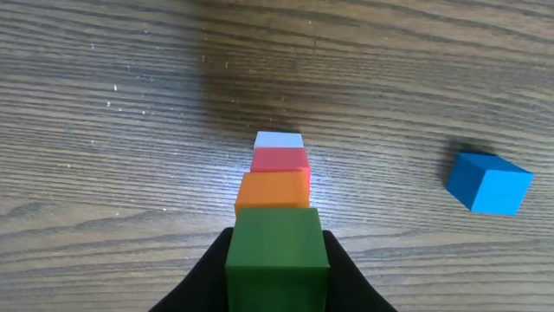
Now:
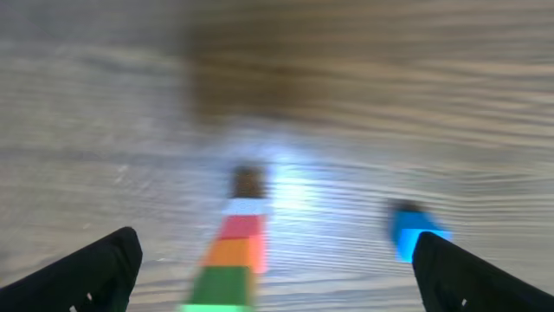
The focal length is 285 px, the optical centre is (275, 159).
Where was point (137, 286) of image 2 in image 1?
[133, 242]
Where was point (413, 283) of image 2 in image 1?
[464, 240]
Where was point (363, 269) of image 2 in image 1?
[408, 224]
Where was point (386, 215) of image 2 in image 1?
[445, 157]
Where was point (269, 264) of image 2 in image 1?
hidden
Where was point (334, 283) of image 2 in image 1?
[373, 240]
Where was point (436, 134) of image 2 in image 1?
[525, 52]
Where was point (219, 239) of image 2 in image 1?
[254, 171]
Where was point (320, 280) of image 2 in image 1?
[357, 235]
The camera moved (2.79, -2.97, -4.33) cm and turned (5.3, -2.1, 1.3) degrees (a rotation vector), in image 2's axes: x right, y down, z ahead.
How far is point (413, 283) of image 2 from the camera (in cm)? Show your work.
Same point in image 1: (464, 240)
Lens distortion: small
Without the rotation = (464, 240) rotated by (-5.3, 2.1, -1.3) degrees = (488, 267)
Disparity in x = 488 - 413 = 75 px
Pixels from centre = 488 - 275 = 213 px
Depth = (focal length × move right - pixels from centre × move ahead) / disparity = (285 × 2.79 - 213 × (-4.33)) / 75 = (795.15 - (-922.29)) / 75 = 1717.44 / 75 = 22.9 cm
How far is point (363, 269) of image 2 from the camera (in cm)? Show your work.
Same point in image 1: (408, 224)
Lens distortion: small
Without the rotation = (408, 224) rotated by (-5.3, 2.1, -1.3) degrees = (426, 251)
Disparity in x = 426 - 363 = 63 px
Pixels from centre = 426 - 275 = 151 px
Depth = (focal length × move right - pixels from centre × move ahead) / disparity = (285 × 2.79 - 151 × (-4.33)) / 63 = (795.15 - (-653.83)) / 63 = 1448.98 / 63 = 23.0 cm
